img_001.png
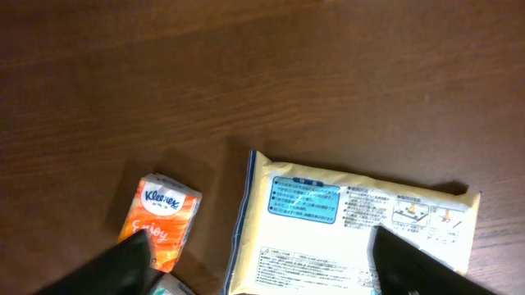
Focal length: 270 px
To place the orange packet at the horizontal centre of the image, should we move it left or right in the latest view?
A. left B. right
B
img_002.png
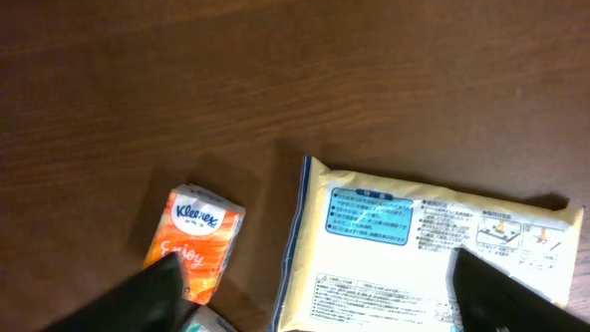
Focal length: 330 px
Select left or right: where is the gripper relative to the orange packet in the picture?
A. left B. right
B
